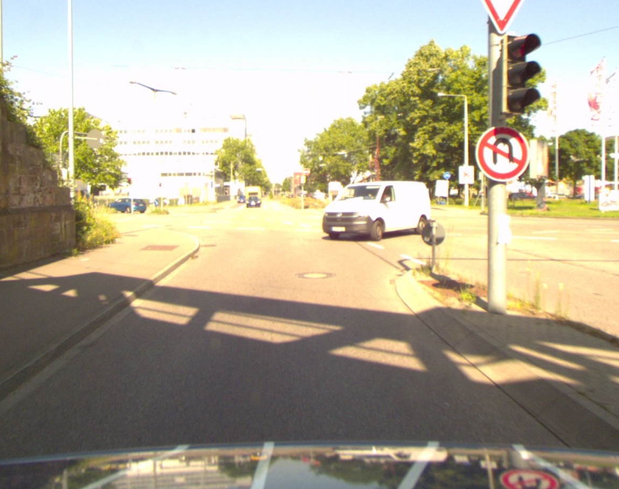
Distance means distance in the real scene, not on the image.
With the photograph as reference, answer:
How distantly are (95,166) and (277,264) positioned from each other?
222 feet

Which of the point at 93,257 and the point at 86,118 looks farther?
the point at 86,118

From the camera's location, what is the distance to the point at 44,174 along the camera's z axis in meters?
10.6

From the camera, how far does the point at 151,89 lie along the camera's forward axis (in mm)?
36503

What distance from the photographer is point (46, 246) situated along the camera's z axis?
35.0 feet

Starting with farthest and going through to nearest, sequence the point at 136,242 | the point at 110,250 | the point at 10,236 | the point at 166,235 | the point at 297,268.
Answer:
1. the point at 166,235
2. the point at 136,242
3. the point at 110,250
4. the point at 297,268
5. the point at 10,236

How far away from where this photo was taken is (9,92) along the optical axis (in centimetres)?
883

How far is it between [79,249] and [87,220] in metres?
1.04

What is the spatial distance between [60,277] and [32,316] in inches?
122

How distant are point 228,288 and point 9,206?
4.78 m

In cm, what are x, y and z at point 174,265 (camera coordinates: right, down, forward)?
(-310, 48, 1100)

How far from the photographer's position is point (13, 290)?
8.02 metres

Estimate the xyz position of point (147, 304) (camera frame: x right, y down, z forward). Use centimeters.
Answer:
(-257, 95, 762)

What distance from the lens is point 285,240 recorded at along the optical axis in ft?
58.5

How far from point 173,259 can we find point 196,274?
173 cm

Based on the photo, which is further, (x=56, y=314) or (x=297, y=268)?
(x=297, y=268)

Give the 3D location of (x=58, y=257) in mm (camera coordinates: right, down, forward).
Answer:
(-5988, 336, 11266)

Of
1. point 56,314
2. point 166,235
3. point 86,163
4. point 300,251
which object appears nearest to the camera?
point 56,314

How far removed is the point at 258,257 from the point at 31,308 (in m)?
6.86

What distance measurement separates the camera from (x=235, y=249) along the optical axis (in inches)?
582

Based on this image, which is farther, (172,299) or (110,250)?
(110,250)

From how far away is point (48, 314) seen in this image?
649cm

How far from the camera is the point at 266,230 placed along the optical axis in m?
21.8
